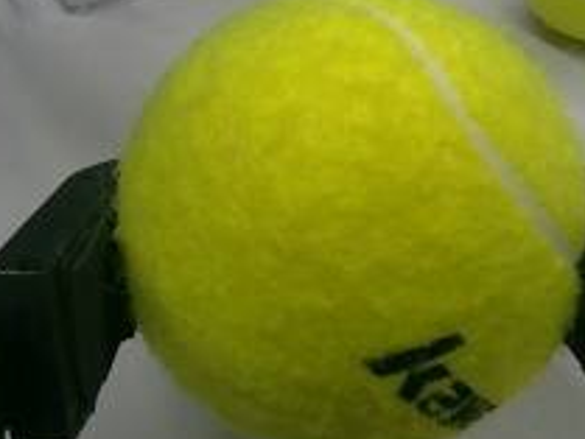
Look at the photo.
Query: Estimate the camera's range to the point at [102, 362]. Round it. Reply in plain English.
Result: Roughly 7 centimetres from the viewpoint.
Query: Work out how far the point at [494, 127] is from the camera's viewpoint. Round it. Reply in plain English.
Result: Roughly 5 centimetres.
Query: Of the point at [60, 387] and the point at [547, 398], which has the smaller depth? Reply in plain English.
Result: The point at [60, 387] is nearer.
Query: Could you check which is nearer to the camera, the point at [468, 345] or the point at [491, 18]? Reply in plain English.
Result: The point at [468, 345], by the look of it.
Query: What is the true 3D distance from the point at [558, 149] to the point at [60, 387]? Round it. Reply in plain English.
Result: 6 centimetres
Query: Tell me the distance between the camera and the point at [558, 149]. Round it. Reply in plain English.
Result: The point at [558, 149] sits about 6 centimetres away.
